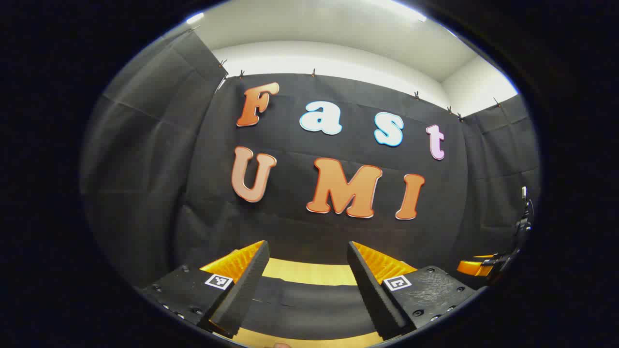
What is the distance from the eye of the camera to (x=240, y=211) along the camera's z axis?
86.9 centimetres

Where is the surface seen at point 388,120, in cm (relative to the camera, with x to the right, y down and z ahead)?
(45.5, -36.8, 74.6)

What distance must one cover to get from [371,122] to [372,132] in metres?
0.071

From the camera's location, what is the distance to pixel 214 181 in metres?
0.845

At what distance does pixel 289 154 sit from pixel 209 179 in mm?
543

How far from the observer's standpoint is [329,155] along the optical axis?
0.788m

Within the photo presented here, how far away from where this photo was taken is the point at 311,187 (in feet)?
2.616

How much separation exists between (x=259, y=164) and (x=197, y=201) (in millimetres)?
517

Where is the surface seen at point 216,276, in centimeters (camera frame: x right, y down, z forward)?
(-5.4, 6.7, 6.1)

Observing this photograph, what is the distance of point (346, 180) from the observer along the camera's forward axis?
77.7 centimetres

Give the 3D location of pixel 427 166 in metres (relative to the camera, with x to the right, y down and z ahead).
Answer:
(0.689, -0.064, 0.707)

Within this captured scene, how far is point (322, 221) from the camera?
80.5 centimetres

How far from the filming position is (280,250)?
33.35 inches

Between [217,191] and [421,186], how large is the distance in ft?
4.054

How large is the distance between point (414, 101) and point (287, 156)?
946 millimetres

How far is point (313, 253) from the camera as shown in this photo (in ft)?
2.728

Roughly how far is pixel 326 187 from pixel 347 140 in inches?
12.02

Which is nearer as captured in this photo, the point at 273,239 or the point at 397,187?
the point at 397,187

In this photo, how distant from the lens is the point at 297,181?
80.5cm
